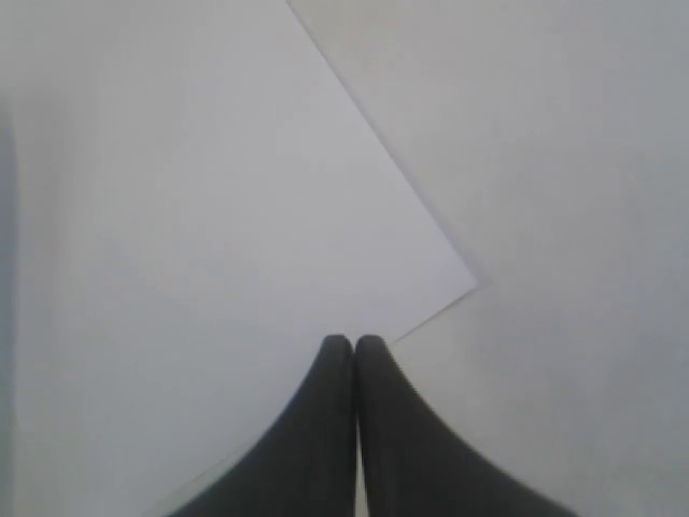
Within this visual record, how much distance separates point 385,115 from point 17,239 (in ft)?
0.667

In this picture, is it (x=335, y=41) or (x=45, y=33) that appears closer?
(x=335, y=41)

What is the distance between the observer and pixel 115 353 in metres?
0.226

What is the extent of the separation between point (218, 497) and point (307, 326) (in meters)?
0.118

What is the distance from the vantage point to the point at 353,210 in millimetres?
173

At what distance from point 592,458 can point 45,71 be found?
0.281 m

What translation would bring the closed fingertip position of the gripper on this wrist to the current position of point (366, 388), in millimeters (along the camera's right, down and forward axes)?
(2, -7, -28)

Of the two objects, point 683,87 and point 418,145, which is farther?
point 418,145

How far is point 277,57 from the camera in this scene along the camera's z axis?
194mm

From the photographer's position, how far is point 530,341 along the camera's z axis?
5.64 inches

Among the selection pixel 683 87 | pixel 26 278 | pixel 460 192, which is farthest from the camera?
pixel 26 278

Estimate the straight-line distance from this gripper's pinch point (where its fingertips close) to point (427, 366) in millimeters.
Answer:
44

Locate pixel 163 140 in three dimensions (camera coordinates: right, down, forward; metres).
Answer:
(-0.075, -0.040, 0.221)

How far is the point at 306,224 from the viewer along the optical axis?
0.599ft

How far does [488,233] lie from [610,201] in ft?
0.104

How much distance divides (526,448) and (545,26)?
11.4 centimetres

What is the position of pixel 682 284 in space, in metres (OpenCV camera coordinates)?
(0.080, 0.011, 0.127)

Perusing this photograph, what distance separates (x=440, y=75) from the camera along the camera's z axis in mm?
161

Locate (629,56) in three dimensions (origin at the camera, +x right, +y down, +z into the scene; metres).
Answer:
(0.073, -0.046, 0.136)

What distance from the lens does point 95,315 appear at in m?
0.234

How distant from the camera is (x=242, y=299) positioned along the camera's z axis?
0.638 feet

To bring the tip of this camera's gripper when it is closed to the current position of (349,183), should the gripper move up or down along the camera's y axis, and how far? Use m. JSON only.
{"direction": "up", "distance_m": 0.051}

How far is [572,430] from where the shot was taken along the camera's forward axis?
0.136 metres

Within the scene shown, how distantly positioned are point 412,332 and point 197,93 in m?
0.128

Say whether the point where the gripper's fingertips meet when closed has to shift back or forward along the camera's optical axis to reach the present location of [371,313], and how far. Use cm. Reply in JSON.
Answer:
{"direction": "forward", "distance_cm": 4.8}

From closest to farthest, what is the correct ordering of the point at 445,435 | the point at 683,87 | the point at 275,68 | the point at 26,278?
the point at 445,435 < the point at 683,87 < the point at 275,68 < the point at 26,278

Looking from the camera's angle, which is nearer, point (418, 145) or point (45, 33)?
point (418, 145)
